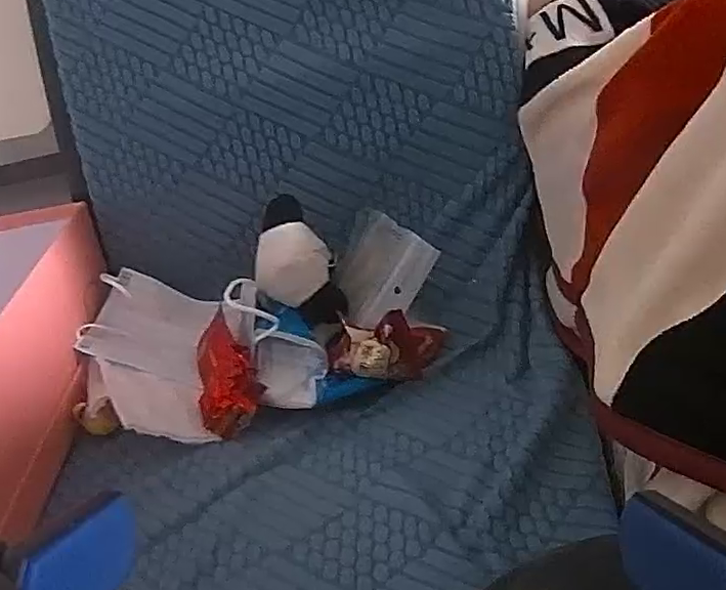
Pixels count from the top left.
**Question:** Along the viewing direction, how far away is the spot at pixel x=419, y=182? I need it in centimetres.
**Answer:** 57.2 cm.

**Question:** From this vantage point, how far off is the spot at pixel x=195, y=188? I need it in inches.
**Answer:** 23.0 in.

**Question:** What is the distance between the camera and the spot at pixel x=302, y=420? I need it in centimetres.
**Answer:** 50.9 cm.

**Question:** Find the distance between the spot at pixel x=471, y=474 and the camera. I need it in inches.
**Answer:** 17.4 in.

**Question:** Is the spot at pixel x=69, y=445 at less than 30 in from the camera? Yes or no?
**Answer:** Yes.

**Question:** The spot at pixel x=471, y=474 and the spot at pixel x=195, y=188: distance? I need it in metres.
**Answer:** 0.310 m.

